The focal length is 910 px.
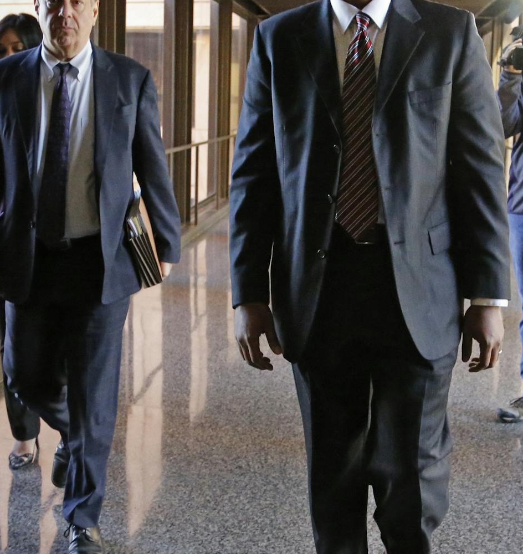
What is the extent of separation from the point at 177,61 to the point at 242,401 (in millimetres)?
5523

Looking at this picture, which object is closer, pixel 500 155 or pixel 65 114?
pixel 500 155

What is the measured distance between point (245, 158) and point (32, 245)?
0.78m

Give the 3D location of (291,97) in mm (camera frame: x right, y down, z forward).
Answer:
(61, -364, 1834)

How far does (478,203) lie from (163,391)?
2.47 m

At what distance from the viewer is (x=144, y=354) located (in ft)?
15.3

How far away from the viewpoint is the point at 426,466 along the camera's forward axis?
194cm

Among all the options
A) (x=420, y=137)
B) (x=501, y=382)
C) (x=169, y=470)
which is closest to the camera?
(x=420, y=137)

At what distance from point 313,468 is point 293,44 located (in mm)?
904

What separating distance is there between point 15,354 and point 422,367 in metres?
1.22

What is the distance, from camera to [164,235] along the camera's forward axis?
261 centimetres

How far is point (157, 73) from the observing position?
8.50m

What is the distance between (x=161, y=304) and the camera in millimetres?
5803

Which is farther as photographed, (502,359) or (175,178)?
(175,178)

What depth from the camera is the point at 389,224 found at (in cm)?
177

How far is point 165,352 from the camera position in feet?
15.5

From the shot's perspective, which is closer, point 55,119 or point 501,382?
point 55,119

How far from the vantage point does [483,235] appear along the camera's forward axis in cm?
186

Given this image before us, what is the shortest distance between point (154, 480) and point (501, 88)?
1.96 metres

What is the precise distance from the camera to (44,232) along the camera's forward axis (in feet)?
7.89

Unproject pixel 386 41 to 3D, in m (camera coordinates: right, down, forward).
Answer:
(0.25, -0.47, 1.80)

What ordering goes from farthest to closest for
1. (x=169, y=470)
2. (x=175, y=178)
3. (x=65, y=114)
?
(x=175, y=178)
(x=169, y=470)
(x=65, y=114)

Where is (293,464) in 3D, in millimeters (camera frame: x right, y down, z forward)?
(113, 663, 3234)
